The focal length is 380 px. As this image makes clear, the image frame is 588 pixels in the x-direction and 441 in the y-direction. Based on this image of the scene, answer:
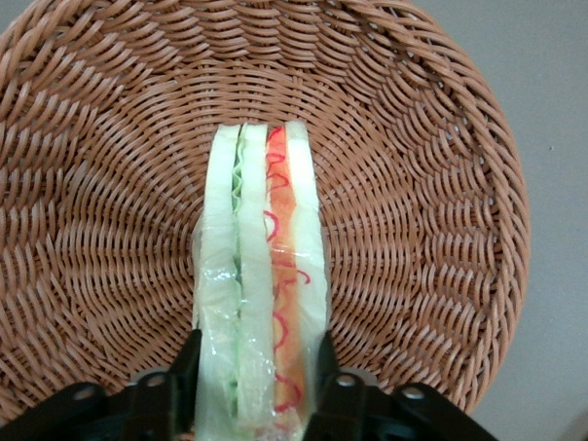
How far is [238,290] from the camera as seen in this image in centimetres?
14.8

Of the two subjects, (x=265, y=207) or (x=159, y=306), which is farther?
(x=159, y=306)

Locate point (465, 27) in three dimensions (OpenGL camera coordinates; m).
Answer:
(0.101, 0.114, -0.225)

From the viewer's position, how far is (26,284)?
209mm

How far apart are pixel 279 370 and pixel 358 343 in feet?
0.353

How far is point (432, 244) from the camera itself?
22.1cm

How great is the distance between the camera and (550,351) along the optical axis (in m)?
0.257

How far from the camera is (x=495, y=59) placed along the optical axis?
0.228 metres

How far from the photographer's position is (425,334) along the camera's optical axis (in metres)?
0.220

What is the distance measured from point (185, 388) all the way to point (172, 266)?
0.363 feet

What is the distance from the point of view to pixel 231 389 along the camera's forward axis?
135mm

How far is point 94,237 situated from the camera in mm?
220

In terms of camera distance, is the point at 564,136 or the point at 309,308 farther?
the point at 564,136

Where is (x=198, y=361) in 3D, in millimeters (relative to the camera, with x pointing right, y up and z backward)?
(-36, -52, -138)

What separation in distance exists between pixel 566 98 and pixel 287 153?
0.184m

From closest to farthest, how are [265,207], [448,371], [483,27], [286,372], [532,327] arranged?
[286,372], [265,207], [448,371], [483,27], [532,327]

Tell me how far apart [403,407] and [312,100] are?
16.3cm
